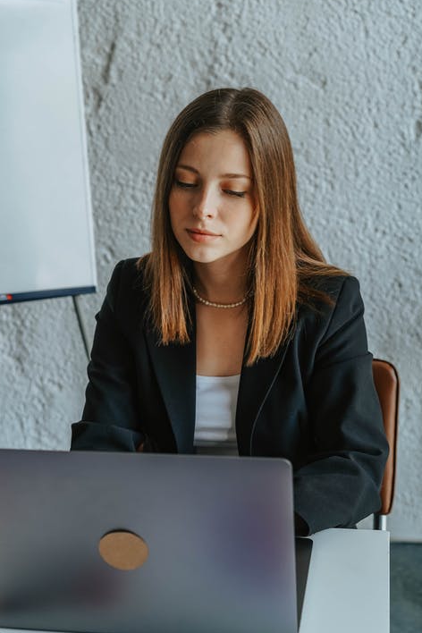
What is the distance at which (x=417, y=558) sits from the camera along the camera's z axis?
2258mm

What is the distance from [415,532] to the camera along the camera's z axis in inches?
91.3

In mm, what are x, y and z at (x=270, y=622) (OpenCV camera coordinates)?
(60, 308, 800)

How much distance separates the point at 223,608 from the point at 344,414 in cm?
54

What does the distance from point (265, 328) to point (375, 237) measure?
875mm

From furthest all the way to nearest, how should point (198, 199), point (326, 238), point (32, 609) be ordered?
1. point (326, 238)
2. point (198, 199)
3. point (32, 609)

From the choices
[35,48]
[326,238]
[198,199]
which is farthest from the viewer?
[326,238]

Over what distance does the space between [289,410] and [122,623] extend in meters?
0.58

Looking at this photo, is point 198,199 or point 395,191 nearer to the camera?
point 198,199

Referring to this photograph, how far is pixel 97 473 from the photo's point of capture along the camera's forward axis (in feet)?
2.44

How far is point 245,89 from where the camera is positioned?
1.37m

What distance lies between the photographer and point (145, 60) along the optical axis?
2.11 metres

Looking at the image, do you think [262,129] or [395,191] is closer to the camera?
[262,129]

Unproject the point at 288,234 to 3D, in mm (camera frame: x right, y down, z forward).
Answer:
(134, -142, 1377)

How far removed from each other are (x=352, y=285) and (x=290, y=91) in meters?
0.85

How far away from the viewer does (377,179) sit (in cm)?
208

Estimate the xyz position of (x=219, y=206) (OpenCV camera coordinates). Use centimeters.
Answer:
(1, -18, 129)

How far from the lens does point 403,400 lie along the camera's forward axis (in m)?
2.20

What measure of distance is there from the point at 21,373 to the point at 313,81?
1.17 m

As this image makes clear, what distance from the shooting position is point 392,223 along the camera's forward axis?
2105 millimetres

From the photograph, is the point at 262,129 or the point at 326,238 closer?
the point at 262,129

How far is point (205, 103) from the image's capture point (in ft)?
4.41

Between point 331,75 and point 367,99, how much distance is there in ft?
0.37
